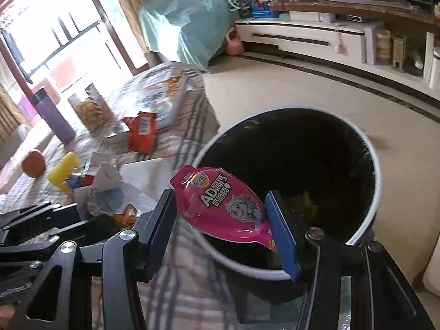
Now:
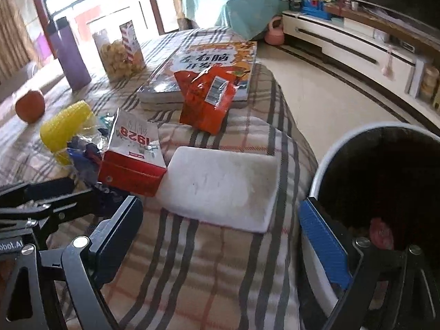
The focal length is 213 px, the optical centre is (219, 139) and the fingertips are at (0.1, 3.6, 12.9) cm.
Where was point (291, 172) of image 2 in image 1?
[187, 164]
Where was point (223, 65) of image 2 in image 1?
[158, 102]
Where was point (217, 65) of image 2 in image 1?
[154, 103]
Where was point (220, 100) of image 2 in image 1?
[149, 131]
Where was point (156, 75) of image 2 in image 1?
[116, 121]
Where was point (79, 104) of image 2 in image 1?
[69, 154]
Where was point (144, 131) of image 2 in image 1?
[107, 162]
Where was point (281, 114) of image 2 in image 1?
[195, 127]
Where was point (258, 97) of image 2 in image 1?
[183, 119]
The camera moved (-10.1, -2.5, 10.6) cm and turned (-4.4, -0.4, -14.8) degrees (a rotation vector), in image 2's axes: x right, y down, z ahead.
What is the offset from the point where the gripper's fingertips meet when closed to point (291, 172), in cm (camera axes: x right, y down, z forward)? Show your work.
In image 1: (187, 164)
Lens distortion: small
With the camera's turn undone = (187, 164) rotated by (4.4, 0.4, 14.8) degrees = (185, 139)
Shift in x = 185 − 291 = -106 px
Pixels from centre = 185 − 219 = -34 px
Depth = (focal length × move right − pixels from centre × move ahead) ÷ shift = (213 × (-10.1) − (-34) × 10.6) ÷ (-106) = (-2151.3 − (-360.4)) ÷ (-106) = -1790.9 ÷ (-106) = 16.9 cm
Right of the camera ≈ 6.0 cm
Down from the camera ≈ 2.7 cm
From the fingertips = (right, down, depth) − fingertips = (6.0, 2.7, 16.9) − (0.1, 3.6, 12.9) = (5.9, -0.9, 4.0) cm
Between the fingers? no
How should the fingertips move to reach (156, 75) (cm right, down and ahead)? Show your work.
In image 1: (116, 121)
Lens distortion: too large to triangulate
Depth ≈ 31.6 cm
Right of the camera ≈ -10.0 cm
Down from the camera ≈ -10.3 cm
From the fingertips = (right, down, depth) − fingertips = (-10.0, -10.3, 31.6) − (0.1, 3.6, 12.9) = (-10.1, -13.9, 18.7) cm
Between the fingers? no
